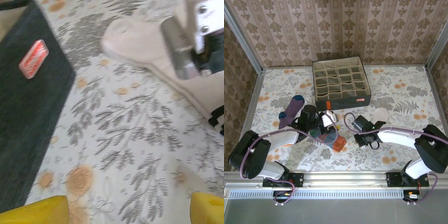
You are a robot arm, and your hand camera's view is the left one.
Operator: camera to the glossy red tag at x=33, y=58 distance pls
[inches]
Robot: 8.9 in.
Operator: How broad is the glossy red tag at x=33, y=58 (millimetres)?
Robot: 19 mm.
